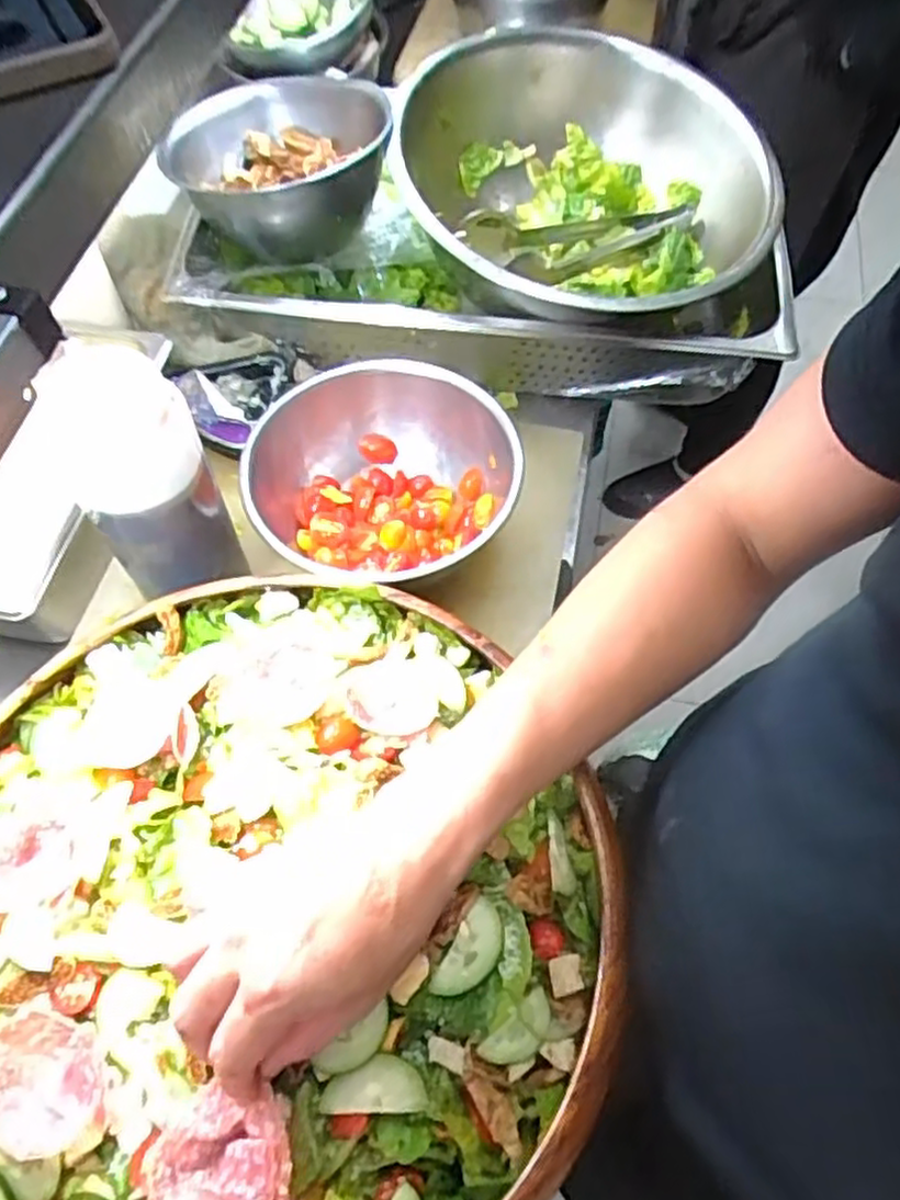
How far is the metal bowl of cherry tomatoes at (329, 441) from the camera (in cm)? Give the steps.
Opposite edges: (238, 471), (524, 471)
True size: about 21.2 cm
Size in the image = 524 - 238 = 286 px
Focal length: about 780 px
Depth = focal length * true size / size in the image = 780 * 21.2 / 286 = 57.8 cm
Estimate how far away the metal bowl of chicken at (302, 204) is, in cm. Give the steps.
Opposite edges: (157, 163), (383, 163)
True size: about 19.7 cm
Size in the image = 383 - 157 = 226 px
Depth = focal length * true size / size in the image = 780 * 19.7 / 226 = 68.0 cm
